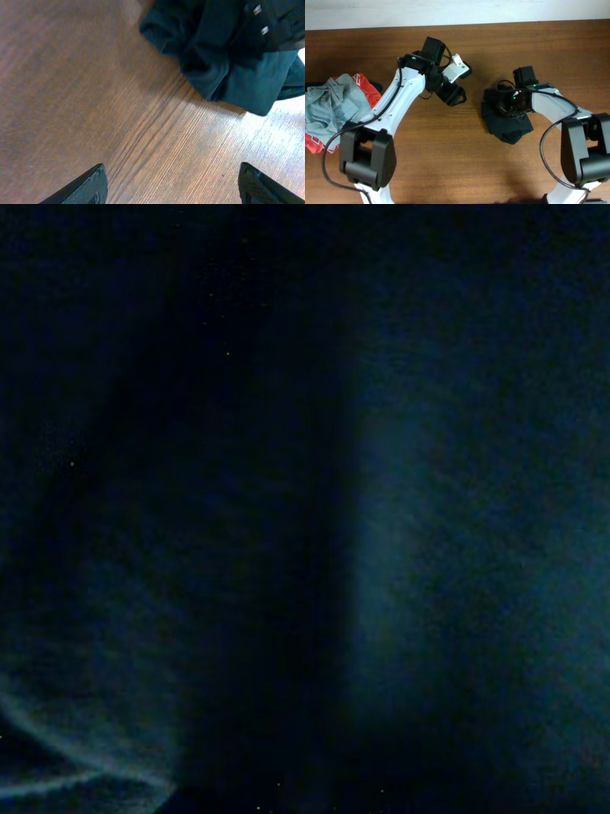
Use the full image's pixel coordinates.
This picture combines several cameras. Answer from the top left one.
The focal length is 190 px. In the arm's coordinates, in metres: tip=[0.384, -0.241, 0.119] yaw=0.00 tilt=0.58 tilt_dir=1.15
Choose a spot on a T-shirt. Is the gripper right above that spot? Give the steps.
T-shirt: pixel (232, 65)
Spot straight below the gripper: (144, 142)
Gap right in the image ≈ 0.093 m
Gap up in the image ≈ 0.088 m
Image right, in the arm's axes = (cos(yaw), sin(yaw)) = (cos(0.00), sin(0.00)) = (1.000, 0.000)
Image up, in the arm's axes = (-sin(yaw), cos(yaw)) = (0.000, 1.000)
Move = gap right * image right + gap up * image up = 0.093 * (1.000, 0.000) + 0.088 * (0.000, 1.000) = (0.093, 0.088) m
Target = tip + move = (0.384, -0.241) + (0.093, 0.088) = (0.477, -0.153) m
Length of the move = sqrt(0.093^2 + 0.088^2) = 0.128 m
Lined up (within 0.02 m)? 0.128 >= 0.02, so no
